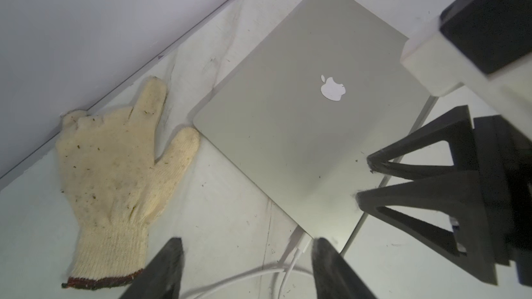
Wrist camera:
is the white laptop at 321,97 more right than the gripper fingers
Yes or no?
yes

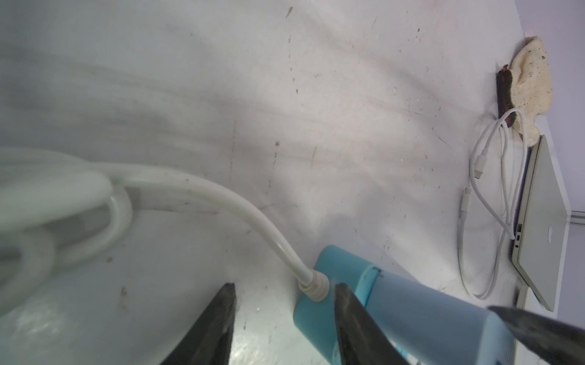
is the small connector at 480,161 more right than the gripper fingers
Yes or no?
yes

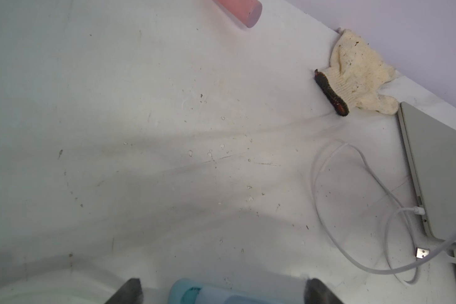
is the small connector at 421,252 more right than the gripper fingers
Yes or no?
yes

